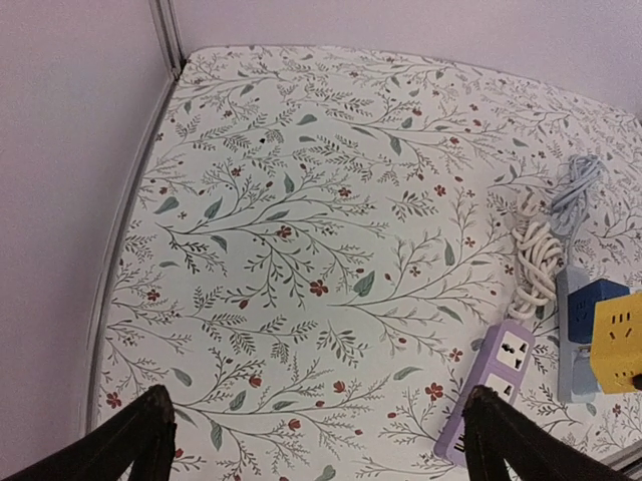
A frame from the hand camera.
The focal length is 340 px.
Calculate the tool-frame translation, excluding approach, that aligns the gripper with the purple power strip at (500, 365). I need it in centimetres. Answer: To center the purple power strip at (500, 365) on the tool axis, the gripper moves 18.2 centimetres right and 15.5 centimetres down.
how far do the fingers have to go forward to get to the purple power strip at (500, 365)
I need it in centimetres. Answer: Depth-wise, along the approach, the purple power strip at (500, 365) lies in front of the fingers by 15.1 centimetres.
